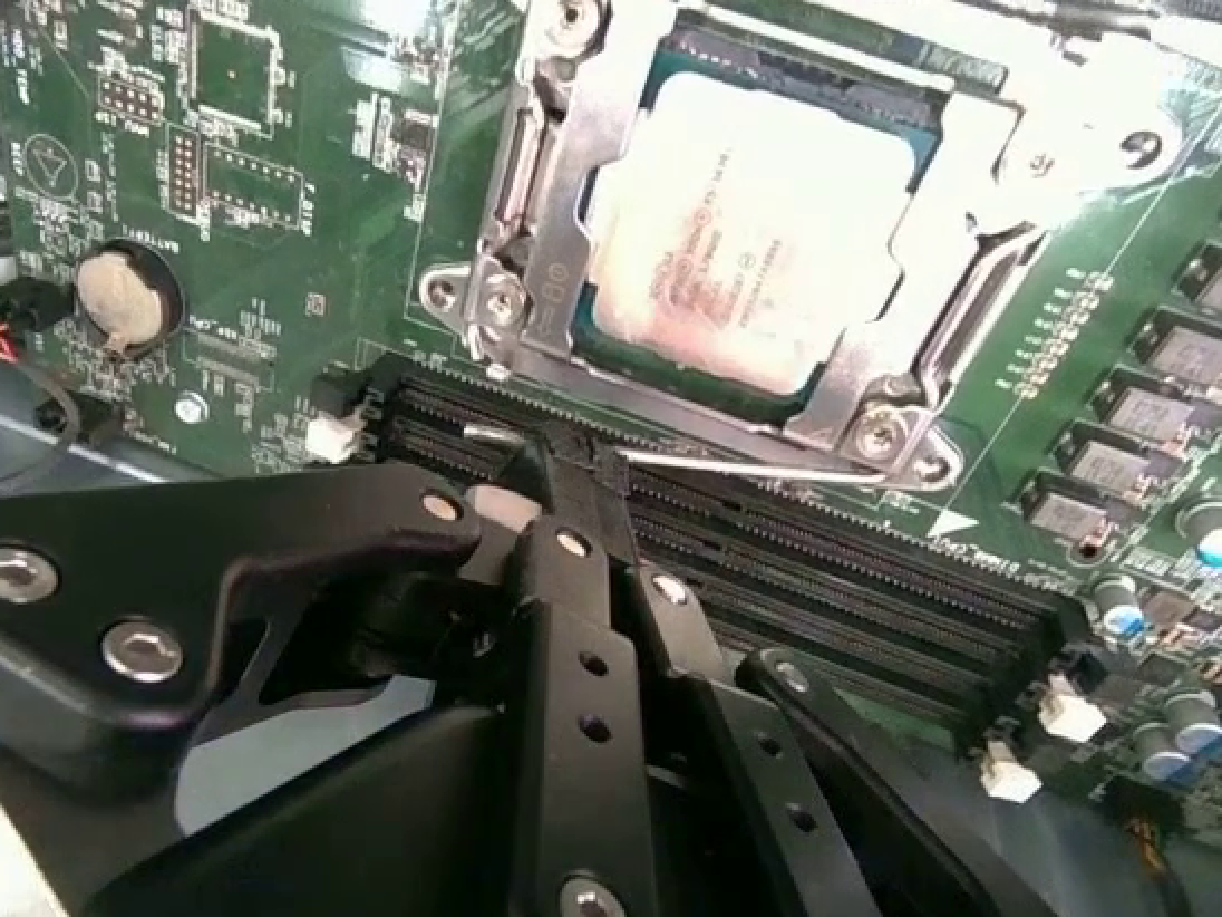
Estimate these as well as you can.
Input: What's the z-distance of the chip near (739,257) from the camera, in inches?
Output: Its depth is about 5.5 inches.
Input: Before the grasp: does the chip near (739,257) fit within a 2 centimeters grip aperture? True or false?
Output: False
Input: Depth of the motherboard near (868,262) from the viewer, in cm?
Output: Close to 13.5 centimeters.
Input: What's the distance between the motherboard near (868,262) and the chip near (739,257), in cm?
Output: ~1.9 centimeters
